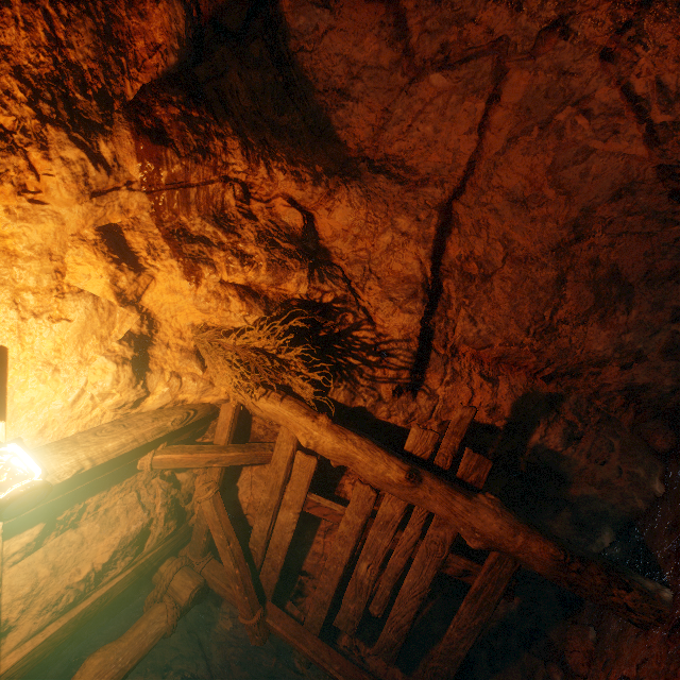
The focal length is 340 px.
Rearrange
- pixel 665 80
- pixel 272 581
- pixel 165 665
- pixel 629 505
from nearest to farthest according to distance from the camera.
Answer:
pixel 665 80 → pixel 629 505 → pixel 272 581 → pixel 165 665

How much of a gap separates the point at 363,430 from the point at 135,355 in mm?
2395

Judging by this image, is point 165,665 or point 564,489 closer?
point 564,489

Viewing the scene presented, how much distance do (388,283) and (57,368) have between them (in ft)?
9.24

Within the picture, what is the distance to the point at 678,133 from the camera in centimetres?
260

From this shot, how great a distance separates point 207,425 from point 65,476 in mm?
1657

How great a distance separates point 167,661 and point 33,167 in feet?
23.5

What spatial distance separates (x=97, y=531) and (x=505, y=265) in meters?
4.68

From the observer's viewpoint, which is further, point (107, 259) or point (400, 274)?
point (400, 274)

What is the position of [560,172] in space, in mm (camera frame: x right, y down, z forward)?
(1916, -1454, 2955)

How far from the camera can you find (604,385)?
3191 millimetres

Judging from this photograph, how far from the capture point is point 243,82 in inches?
114

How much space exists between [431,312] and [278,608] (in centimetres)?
397

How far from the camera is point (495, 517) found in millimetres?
2727

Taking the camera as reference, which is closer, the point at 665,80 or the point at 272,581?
the point at 665,80

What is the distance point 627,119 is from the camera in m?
2.71

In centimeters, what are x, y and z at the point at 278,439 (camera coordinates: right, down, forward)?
(-68, 111, 378)

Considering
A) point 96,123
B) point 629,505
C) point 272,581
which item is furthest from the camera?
point 272,581

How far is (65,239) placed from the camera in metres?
2.36

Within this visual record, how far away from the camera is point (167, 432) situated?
3.28m

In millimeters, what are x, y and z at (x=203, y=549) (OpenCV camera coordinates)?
(-1732, 2662, 4312)

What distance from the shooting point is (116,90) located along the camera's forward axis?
7.07ft

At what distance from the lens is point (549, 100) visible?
2.82 meters
